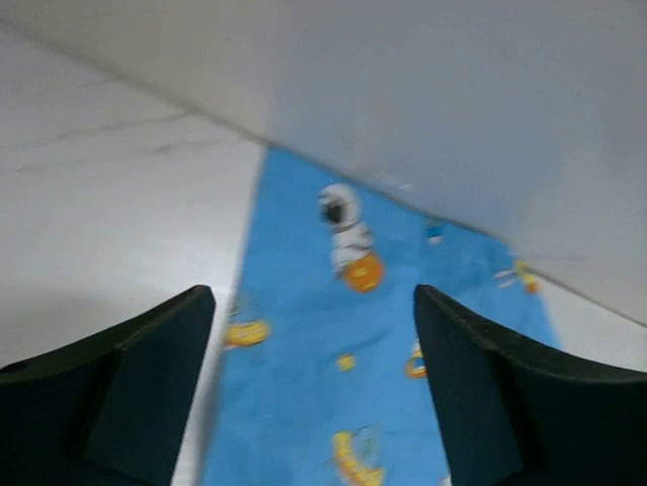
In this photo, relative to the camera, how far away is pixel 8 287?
0.582 feet

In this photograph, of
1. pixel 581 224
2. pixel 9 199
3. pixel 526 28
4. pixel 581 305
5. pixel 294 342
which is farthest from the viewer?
pixel 581 305

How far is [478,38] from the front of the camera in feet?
0.516

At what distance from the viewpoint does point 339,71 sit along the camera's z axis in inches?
7.43

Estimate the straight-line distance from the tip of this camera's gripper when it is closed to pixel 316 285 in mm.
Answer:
129

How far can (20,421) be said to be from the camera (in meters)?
0.058

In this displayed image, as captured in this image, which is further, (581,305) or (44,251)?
(581,305)

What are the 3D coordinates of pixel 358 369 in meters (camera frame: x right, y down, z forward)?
(0.024, 0.089, 0.292)

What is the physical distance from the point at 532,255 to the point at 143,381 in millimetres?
410

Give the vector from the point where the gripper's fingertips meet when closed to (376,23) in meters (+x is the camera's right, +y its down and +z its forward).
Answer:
(0.026, -0.107, 0.008)

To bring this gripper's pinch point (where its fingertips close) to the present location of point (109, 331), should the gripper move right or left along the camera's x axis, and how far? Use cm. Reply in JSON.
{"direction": "left", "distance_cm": 4.8}

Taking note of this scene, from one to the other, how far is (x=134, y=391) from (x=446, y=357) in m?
0.081

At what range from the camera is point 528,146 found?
0.224 meters

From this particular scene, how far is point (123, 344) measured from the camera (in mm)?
88

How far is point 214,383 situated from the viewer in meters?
0.229

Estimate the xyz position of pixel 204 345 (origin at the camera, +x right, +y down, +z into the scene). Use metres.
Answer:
(-0.043, 0.035, 0.141)

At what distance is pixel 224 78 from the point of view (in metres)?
0.207

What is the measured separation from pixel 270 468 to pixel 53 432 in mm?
209

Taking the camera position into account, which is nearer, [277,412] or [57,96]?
[57,96]

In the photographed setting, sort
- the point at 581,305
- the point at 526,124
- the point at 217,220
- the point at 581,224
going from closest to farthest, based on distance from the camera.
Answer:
1. the point at 526,124
2. the point at 217,220
3. the point at 581,224
4. the point at 581,305

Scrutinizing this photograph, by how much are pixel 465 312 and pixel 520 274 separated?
347mm

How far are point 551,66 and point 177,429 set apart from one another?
19.6cm

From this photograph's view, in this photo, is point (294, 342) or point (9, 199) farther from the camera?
point (294, 342)

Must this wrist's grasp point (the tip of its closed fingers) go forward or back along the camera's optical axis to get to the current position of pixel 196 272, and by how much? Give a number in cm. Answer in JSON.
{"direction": "forward", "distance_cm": 7.9}

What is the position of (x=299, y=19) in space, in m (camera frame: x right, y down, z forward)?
(-0.011, -0.095, 0.162)

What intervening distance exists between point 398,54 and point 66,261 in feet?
0.604

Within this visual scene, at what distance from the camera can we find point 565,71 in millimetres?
166
